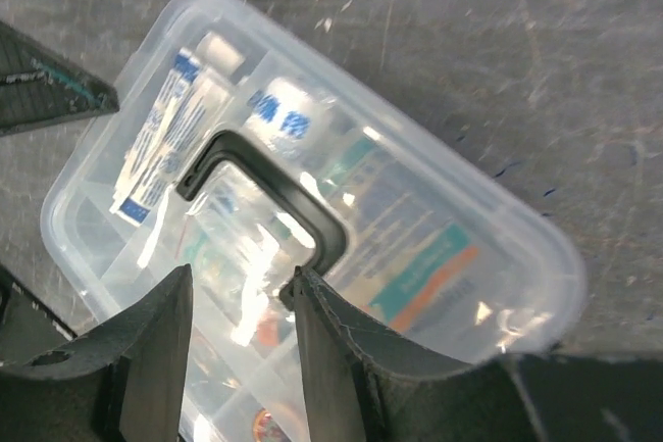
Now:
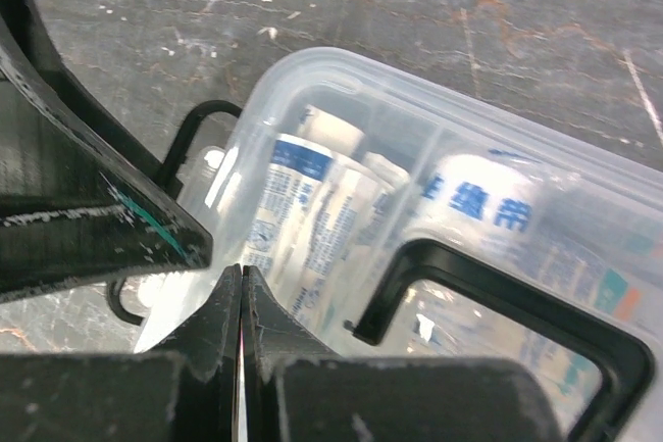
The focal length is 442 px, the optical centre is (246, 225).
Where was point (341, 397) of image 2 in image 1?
on the gripper
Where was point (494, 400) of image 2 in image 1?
on the gripper
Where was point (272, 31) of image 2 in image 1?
[328, 23]
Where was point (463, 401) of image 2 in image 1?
on the gripper
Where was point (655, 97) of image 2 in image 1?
out of view
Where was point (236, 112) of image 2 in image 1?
hidden
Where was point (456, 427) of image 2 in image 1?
on the gripper
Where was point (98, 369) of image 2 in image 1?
on the gripper
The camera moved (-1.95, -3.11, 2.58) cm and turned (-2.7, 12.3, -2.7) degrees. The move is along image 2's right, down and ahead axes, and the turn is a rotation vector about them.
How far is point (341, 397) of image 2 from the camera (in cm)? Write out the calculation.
Same point in image 1: it moves with the camera, so can't triangulate
Depth: about 3.2 cm
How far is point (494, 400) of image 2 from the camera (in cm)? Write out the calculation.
Same point in image 1: it moves with the camera, so can't triangulate
Depth: about 3.1 cm
